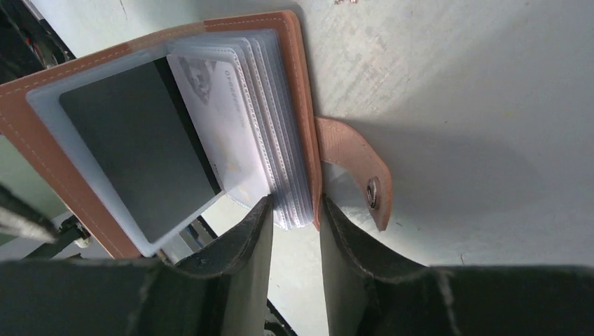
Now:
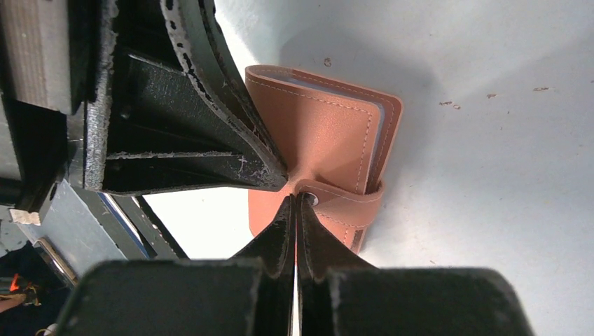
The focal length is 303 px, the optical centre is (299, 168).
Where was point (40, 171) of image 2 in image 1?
moved
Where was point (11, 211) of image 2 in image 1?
moved
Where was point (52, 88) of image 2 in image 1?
out of view
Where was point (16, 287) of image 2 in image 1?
hidden
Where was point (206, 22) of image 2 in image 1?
moved
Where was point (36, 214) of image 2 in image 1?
moved
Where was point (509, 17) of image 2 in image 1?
out of view
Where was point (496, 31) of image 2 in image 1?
out of view
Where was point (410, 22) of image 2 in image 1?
out of view
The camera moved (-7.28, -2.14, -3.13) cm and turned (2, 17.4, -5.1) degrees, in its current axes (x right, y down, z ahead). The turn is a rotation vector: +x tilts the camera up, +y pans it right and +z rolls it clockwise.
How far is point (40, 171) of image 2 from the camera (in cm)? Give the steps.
Same point in image 1: it moved, so can't triangulate
Depth by eye ~ 9.2 cm
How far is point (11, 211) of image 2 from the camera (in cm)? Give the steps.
Same point in image 1: it moved, so can't triangulate
Depth by eye ~ 8.7 cm
